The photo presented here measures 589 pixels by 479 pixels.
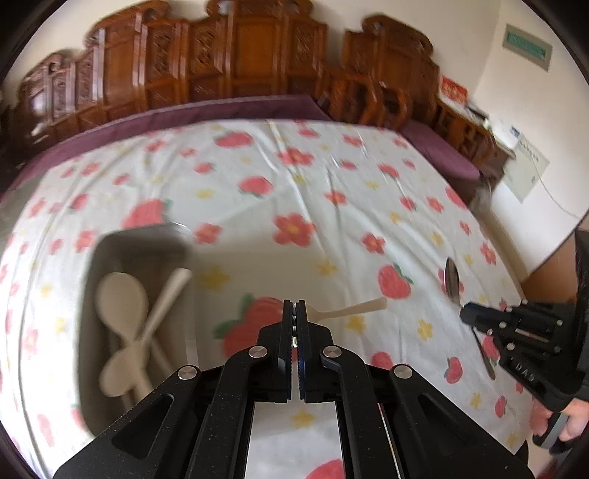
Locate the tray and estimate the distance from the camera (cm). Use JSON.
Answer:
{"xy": [140, 240], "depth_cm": 20.6}

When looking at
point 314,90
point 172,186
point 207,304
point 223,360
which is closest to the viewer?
point 223,360

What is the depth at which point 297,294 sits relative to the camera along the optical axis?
239mm

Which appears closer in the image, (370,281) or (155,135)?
(370,281)

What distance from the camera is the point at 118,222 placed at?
25.9cm

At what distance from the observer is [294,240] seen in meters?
0.281

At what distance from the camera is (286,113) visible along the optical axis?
0.795 m

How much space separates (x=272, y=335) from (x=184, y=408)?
2.01 inches

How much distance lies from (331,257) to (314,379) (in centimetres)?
21.1

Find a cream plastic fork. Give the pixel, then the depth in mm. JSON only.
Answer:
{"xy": [350, 310], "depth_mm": 235}

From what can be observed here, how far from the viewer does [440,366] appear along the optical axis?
0.660 ft

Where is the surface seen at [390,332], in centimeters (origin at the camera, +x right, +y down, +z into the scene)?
(10.6, 9.0, 22.4)

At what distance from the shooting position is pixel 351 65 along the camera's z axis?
878mm

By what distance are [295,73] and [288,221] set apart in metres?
1.023

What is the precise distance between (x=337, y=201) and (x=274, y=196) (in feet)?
0.312

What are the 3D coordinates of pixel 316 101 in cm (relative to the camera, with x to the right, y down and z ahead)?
(10.8, -73.9, 94.4)

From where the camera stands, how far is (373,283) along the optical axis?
25.9 cm

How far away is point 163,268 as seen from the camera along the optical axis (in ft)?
0.750

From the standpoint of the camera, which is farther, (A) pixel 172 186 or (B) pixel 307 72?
(B) pixel 307 72
